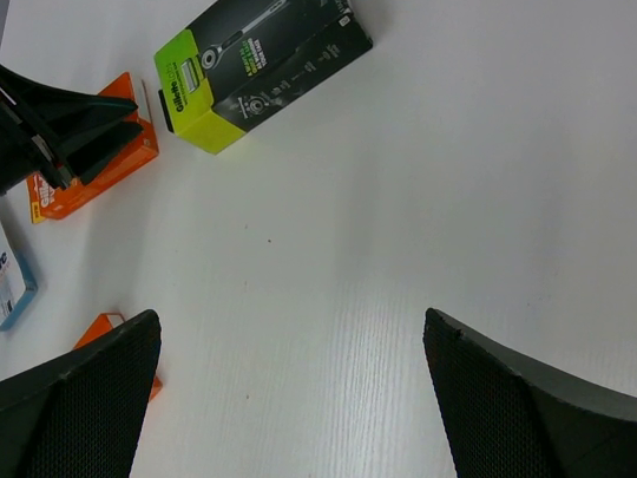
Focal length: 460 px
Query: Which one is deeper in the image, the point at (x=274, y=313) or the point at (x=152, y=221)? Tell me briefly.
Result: I'd go with the point at (x=152, y=221).
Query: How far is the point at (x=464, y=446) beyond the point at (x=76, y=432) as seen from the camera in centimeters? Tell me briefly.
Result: 2.7 centimeters.
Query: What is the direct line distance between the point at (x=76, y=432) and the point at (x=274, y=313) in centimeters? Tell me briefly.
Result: Just about 30.7 centimeters.
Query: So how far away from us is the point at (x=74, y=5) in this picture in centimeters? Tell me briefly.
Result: The point at (x=74, y=5) sits about 60.7 centimeters away.
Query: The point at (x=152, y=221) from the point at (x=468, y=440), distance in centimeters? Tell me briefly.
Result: 42.7 centimeters or so.
